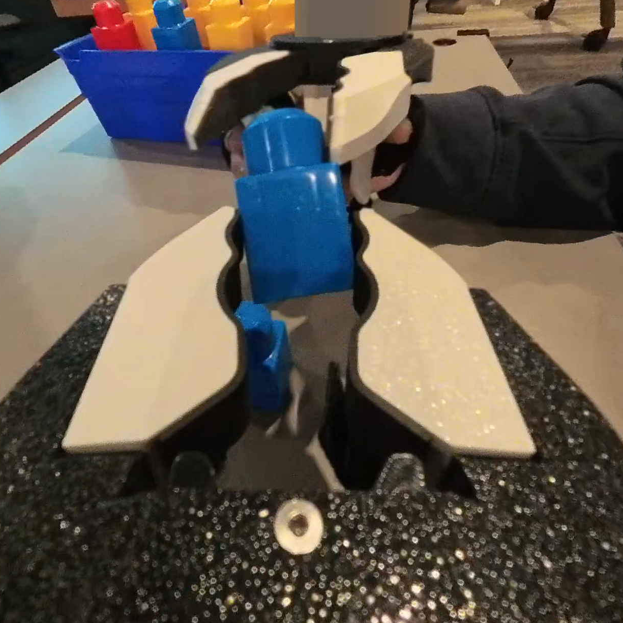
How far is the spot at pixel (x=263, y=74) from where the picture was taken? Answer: Around 15.8 centimeters
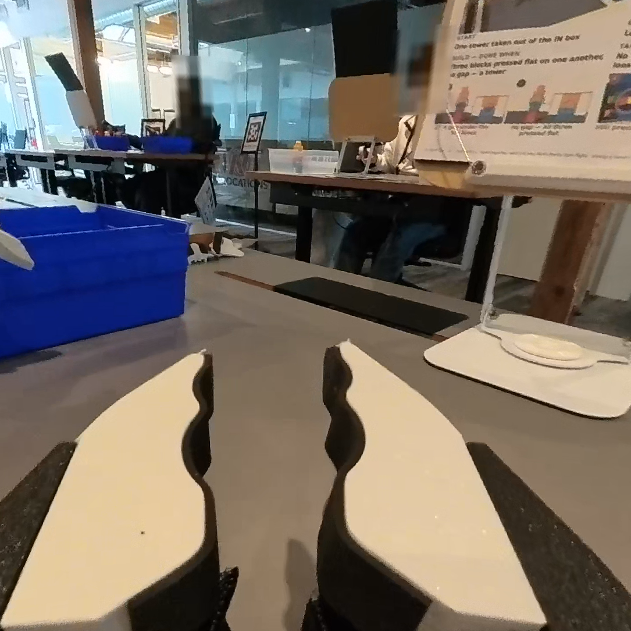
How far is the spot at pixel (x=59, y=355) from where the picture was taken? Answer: Around 41.6 centimeters
